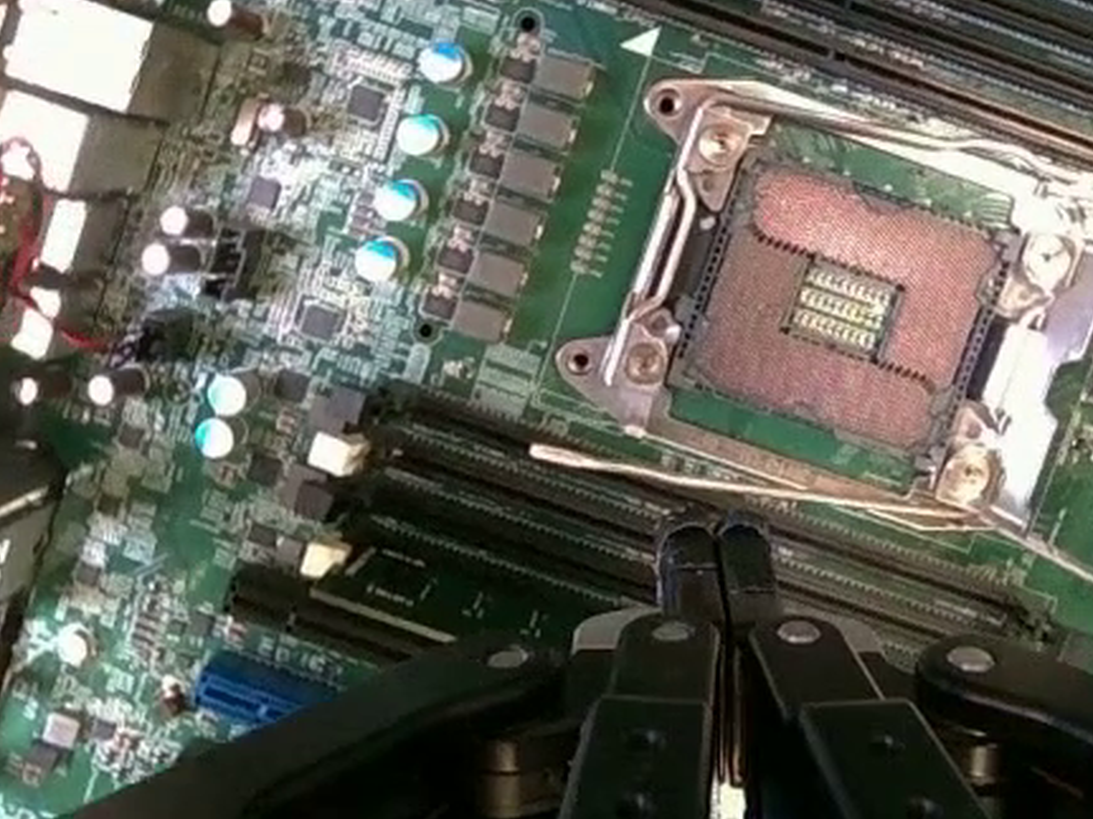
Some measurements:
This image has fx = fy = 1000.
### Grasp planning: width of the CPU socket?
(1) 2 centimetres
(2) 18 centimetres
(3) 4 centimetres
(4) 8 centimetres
4

